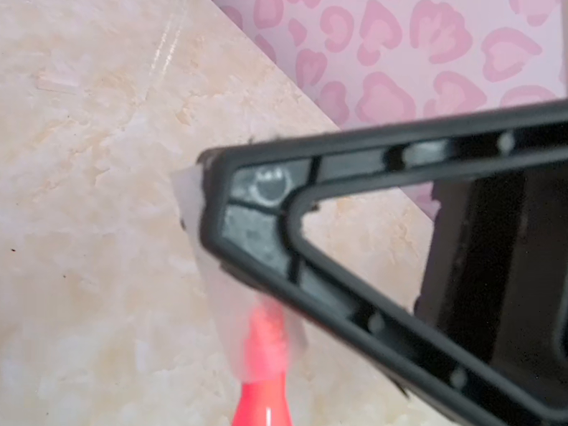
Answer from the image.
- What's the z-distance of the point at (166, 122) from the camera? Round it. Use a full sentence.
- The camera sees the point at (166, 122) at a depth of 51 cm.
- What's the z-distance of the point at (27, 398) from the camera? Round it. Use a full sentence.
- The camera sees the point at (27, 398) at a depth of 28 cm.
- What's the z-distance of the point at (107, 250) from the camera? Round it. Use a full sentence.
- The camera sees the point at (107, 250) at a depth of 38 cm.
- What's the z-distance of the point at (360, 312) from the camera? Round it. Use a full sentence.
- The camera sees the point at (360, 312) at a depth of 8 cm.
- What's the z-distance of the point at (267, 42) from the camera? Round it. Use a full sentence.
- The camera sees the point at (267, 42) at a depth of 78 cm.
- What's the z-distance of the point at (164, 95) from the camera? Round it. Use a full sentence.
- The camera sees the point at (164, 95) at a depth of 54 cm.
